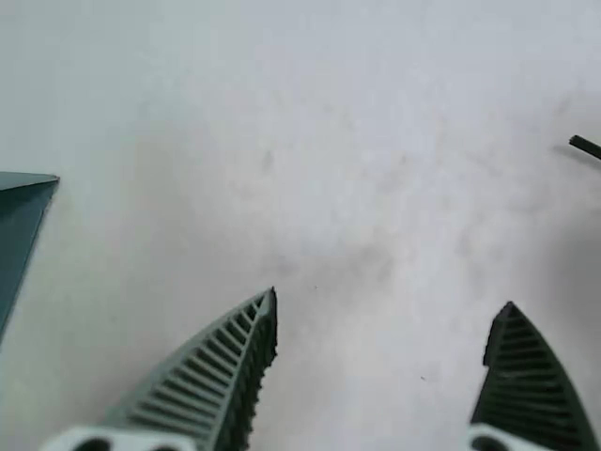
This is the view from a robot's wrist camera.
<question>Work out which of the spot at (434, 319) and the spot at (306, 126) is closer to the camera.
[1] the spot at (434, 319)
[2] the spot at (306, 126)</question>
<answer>[1]</answer>
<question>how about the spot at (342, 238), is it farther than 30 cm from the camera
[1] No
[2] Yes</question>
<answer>[1]</answer>
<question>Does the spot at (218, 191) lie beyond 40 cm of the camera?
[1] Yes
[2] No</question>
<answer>[2]</answer>
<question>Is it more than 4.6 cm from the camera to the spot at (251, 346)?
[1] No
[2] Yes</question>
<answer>[2]</answer>
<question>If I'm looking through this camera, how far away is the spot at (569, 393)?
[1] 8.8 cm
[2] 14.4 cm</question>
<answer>[1]</answer>
